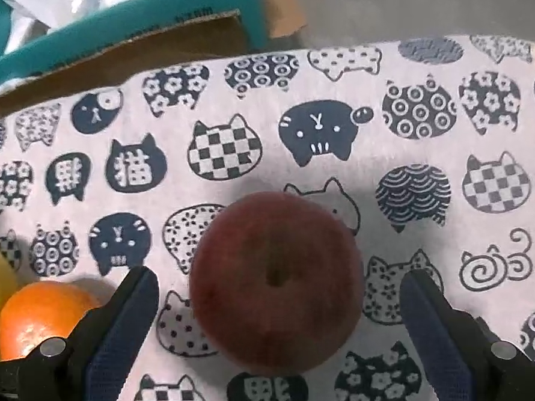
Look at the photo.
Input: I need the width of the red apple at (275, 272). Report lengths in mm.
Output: Something like 65 mm.
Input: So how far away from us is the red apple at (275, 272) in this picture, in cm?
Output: The red apple at (275, 272) sits about 12.1 cm away.
